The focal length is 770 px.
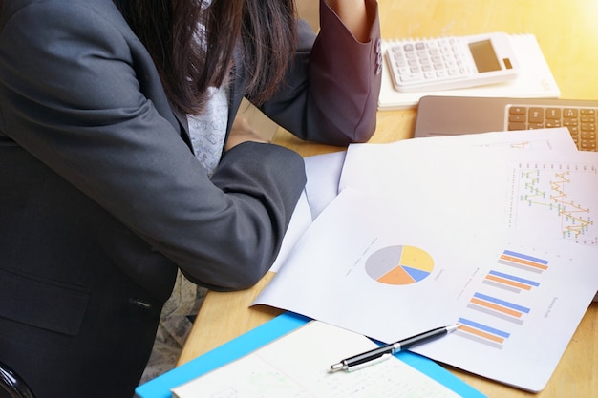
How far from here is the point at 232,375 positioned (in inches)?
29.9

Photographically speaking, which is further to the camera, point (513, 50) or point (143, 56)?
point (513, 50)

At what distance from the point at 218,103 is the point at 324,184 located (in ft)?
0.66

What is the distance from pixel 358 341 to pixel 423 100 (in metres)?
0.52

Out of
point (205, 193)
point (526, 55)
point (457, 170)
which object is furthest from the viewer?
point (526, 55)

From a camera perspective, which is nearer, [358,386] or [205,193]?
[358,386]

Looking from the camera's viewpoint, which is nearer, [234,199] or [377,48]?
[234,199]

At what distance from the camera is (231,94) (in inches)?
45.0

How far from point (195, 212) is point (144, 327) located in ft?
0.87

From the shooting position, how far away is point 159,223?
2.81ft

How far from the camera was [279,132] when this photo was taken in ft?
4.11

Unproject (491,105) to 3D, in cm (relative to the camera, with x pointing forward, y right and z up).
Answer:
(119, 30, 14)

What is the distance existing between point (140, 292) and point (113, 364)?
0.12m

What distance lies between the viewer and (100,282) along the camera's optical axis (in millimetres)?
1027

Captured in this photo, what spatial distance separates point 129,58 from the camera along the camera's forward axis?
0.83 meters

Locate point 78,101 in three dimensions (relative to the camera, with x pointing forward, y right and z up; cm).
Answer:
(78, -22, 10)

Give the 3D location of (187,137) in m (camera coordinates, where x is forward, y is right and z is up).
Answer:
(1.04, -0.15, 0.08)

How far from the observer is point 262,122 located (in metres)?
2.12

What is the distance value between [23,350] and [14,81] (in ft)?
1.34

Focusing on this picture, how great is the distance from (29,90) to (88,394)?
1.54 feet

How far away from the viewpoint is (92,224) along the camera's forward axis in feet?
3.31

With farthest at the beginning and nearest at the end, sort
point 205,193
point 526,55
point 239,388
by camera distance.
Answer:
point 526,55 > point 205,193 > point 239,388

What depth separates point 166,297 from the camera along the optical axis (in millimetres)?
1021
